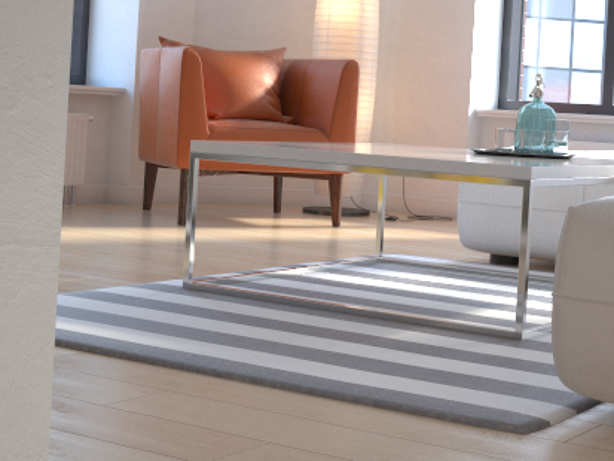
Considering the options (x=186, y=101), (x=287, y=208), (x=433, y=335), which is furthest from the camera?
(x=287, y=208)

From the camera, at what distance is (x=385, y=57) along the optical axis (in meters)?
7.30

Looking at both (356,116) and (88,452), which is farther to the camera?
(356,116)

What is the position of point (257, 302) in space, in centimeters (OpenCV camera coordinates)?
(-13, 20, 370)

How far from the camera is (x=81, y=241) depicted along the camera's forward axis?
5093 millimetres

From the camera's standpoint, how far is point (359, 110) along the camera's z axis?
6.86 meters

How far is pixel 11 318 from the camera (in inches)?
31.3

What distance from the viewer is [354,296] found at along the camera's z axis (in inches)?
154

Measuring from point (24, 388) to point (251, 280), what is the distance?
10.9 feet

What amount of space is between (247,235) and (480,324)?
2.26m

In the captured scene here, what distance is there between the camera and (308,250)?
17.0 ft

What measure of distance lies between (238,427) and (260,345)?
0.71 meters

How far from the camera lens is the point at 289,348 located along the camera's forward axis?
9.94 ft

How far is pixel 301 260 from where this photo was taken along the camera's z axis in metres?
4.83

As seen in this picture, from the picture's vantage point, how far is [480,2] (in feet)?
23.0

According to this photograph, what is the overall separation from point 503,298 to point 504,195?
95 centimetres

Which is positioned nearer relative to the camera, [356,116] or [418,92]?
[356,116]

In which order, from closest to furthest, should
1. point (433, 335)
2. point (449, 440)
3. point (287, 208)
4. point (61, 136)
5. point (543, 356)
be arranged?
point (61, 136) → point (449, 440) → point (543, 356) → point (433, 335) → point (287, 208)

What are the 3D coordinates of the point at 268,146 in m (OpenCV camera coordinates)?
(-0.11, -0.24, 3.70)

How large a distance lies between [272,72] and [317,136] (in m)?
0.52

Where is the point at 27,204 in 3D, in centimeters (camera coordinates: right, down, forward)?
(-17, -2, 79)

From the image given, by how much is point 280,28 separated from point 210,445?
524 centimetres
